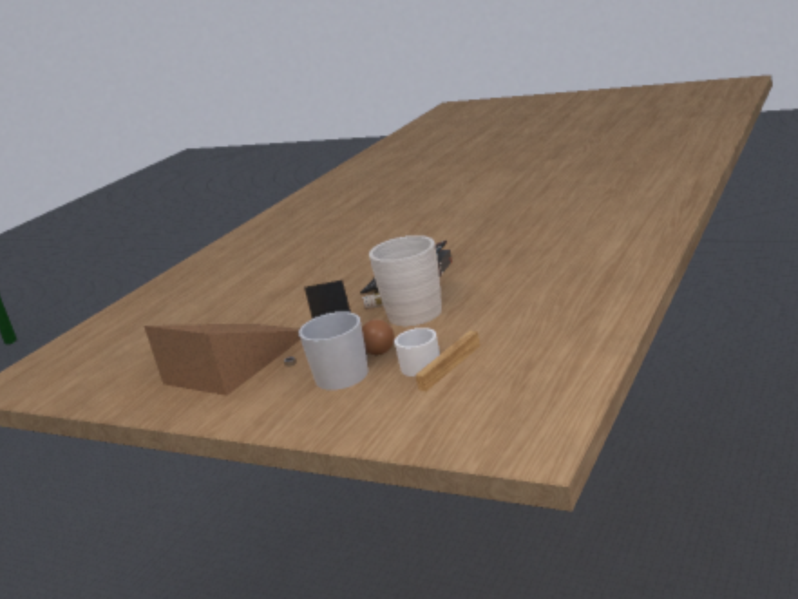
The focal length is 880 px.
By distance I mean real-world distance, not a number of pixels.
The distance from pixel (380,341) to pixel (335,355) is 0.075 m.
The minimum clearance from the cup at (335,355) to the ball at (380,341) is 0.007 m.
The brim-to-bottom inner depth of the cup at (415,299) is 0.090 m.
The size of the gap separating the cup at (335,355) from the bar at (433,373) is 0.077 m.
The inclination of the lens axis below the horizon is 23°.
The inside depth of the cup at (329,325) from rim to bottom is 0.058 m.
